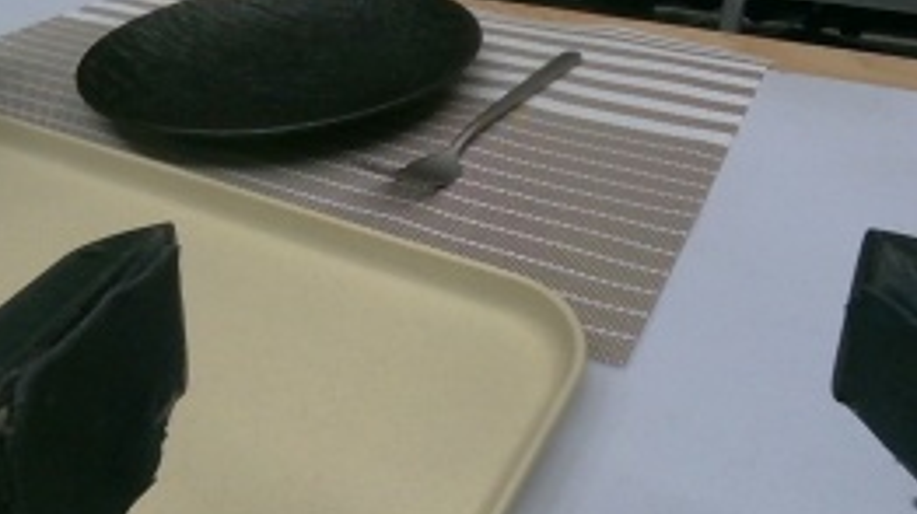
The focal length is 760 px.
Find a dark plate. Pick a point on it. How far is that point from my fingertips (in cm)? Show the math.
Where the fingertips would meet: pixel (492, 267), depth ≈ 11.2 cm
Dark plate: pixel (313, 54), depth ≈ 42.0 cm
Forward = object depth - fingertip depth = 42.0 - 11.2 = 30.8 cm
Right of the fingertips ≈ -7.4 cm
Down from the fingertips ≈ -10.0 cm
Straight-line distance = sqrt(forward^2 + right^2 + down^2) = sqrt(30.8^2 + (-7.4)^2 + (-10.0)^2) = 33.2 cm
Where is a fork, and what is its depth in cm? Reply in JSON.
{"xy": [435, 169], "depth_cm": 32.7}
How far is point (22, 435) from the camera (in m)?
0.062
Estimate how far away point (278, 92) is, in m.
0.380
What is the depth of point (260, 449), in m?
0.208
